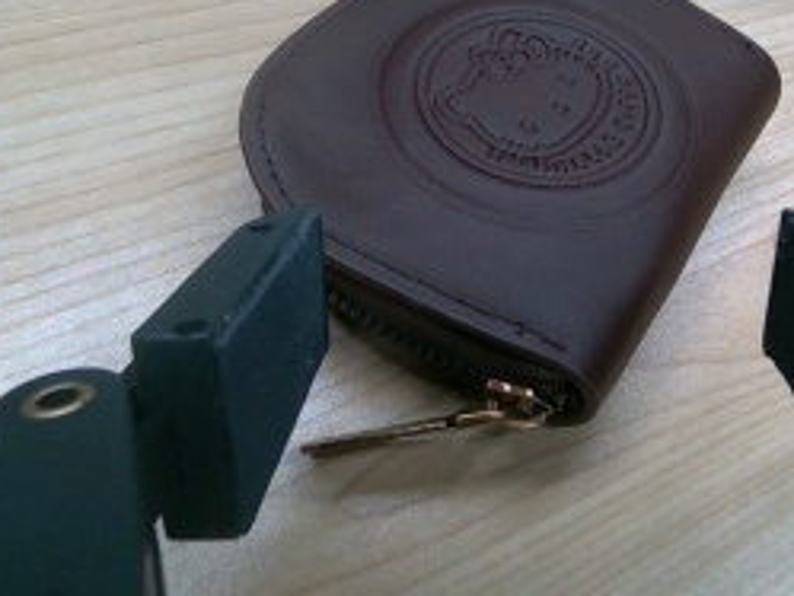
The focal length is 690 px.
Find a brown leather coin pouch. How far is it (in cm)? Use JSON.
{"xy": [508, 113], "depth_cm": 13.4}
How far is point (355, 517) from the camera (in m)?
0.111
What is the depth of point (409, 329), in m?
0.115
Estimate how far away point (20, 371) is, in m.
0.115
